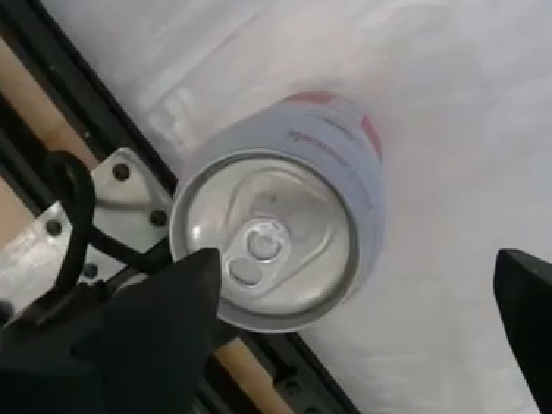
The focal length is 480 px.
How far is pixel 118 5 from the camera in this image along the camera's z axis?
0.795ft

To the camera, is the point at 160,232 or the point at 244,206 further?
the point at 160,232

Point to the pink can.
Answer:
(270, 232)

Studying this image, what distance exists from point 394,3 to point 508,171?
0.099 m

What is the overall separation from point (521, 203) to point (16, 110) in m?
0.278

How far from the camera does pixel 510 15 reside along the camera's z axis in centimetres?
20.8

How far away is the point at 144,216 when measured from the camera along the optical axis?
0.257 meters

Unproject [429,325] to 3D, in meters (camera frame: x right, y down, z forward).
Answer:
(0.087, 0.066, 0.266)

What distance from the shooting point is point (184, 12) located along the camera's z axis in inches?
9.33

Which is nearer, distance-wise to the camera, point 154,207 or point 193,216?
point 193,216

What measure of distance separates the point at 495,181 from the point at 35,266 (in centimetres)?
26.1

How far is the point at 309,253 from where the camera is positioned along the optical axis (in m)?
0.139

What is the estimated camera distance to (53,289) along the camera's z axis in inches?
7.98

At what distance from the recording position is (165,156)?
0.867 feet

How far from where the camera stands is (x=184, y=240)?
0.145 meters

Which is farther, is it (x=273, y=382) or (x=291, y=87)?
(x=273, y=382)

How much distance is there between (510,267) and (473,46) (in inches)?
6.09

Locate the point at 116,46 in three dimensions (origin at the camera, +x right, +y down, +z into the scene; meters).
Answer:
(-0.083, -0.084, 0.250)
